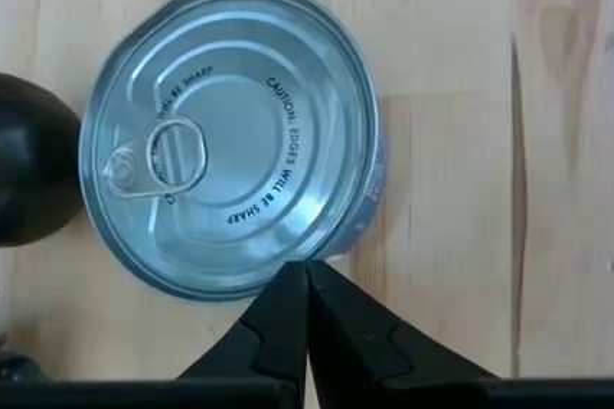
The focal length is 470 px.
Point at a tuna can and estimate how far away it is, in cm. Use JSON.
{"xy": [234, 153], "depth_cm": 12.3}
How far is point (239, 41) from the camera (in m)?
0.123
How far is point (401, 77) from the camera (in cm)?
13.9
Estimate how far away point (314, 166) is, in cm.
11.7
